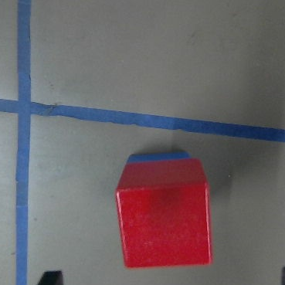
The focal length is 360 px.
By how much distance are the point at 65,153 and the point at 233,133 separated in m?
0.13

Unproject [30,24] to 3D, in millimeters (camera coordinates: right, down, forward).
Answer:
(-82, -87, 264)

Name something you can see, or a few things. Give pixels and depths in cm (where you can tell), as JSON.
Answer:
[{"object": "blue block", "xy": [159, 158]}, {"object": "red block", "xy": [164, 222], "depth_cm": 19.2}]

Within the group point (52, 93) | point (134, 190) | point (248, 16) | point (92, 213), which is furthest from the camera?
point (92, 213)

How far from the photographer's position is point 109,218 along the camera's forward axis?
29.8 cm

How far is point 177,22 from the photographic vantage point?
258mm

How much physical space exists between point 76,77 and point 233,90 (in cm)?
11.8

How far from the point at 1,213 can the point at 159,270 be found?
0.470 feet

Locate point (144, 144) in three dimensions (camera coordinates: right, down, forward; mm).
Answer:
(1, 1, 281)

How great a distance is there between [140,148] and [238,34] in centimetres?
11.0

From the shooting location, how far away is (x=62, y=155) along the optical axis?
0.29 meters

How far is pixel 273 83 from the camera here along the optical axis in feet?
0.86

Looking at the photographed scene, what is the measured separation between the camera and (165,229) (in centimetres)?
19.2

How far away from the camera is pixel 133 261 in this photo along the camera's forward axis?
197mm

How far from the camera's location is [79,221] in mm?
301

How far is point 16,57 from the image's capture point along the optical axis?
27.1 cm

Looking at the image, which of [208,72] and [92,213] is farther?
[92,213]

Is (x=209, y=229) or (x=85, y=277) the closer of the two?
(x=209, y=229)
